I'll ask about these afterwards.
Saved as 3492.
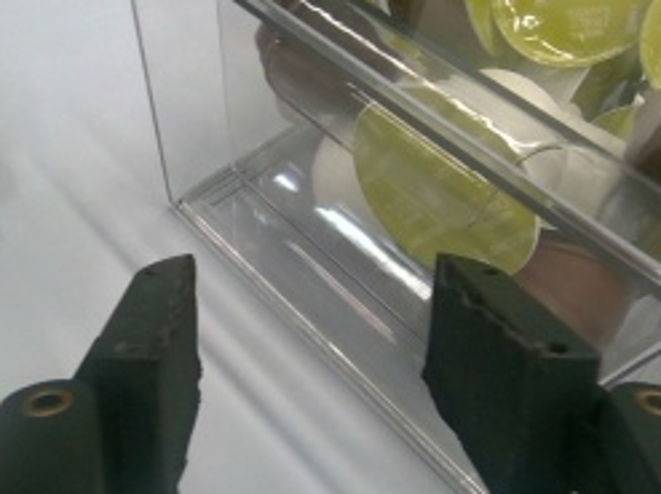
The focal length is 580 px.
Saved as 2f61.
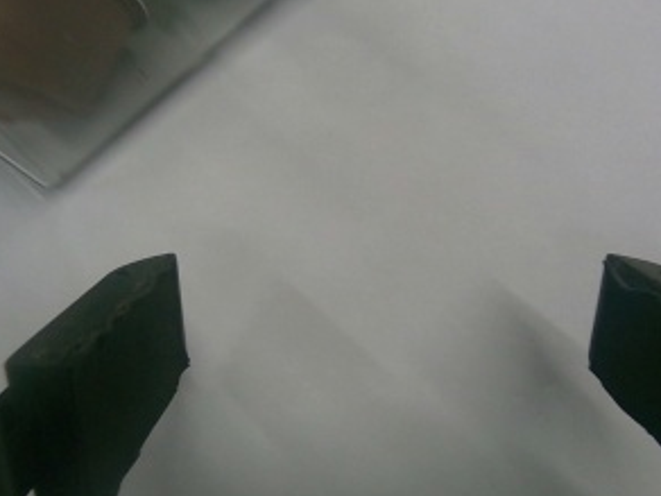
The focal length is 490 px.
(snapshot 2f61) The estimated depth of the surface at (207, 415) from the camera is 107mm.
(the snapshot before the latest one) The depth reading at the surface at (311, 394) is 184mm.
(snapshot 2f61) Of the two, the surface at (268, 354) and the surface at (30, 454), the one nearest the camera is the surface at (30, 454).
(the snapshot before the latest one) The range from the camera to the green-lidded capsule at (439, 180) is 143mm.
